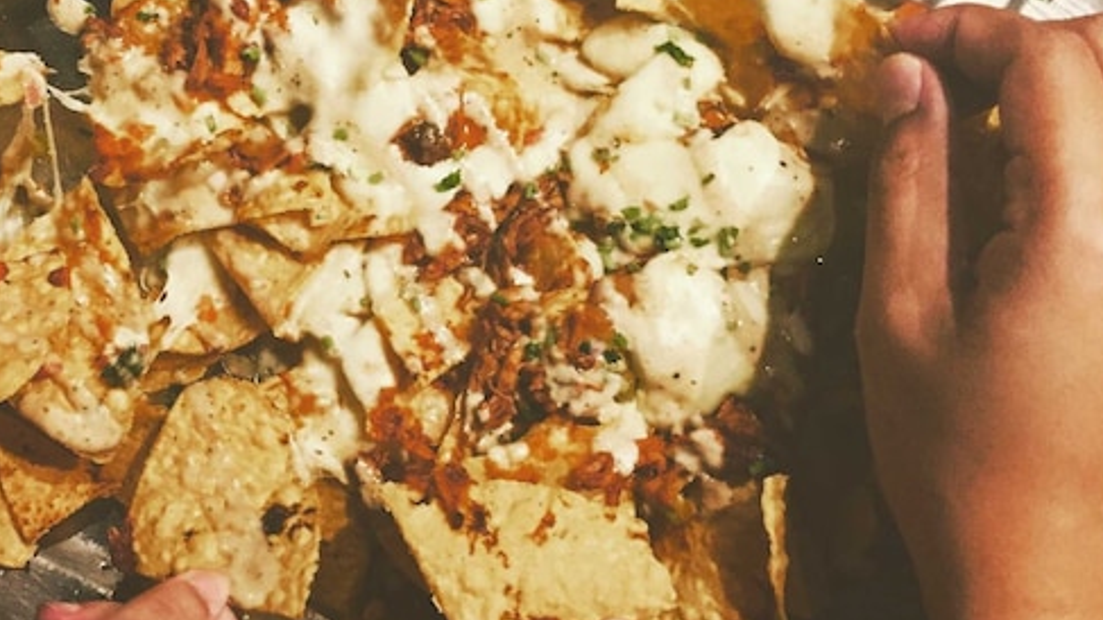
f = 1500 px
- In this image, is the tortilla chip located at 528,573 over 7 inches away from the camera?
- yes
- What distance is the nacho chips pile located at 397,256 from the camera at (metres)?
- 0.367 metres
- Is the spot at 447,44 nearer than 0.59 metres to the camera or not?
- yes
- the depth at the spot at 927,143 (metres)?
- 0.338 metres
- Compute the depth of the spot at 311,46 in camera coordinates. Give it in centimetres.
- 36.1 centimetres
